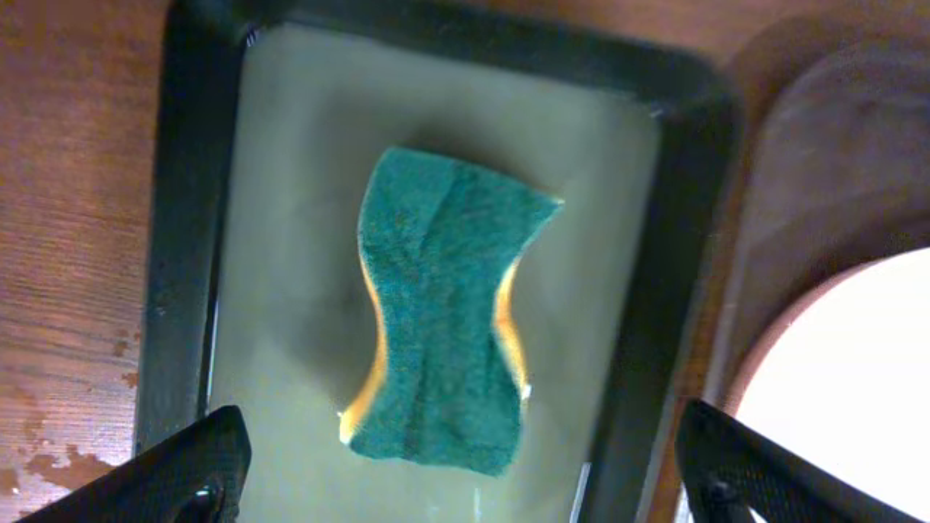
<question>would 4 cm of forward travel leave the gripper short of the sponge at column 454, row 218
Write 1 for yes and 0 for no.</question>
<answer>1</answer>
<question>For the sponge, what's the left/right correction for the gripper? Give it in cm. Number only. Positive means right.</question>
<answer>-0.4</answer>
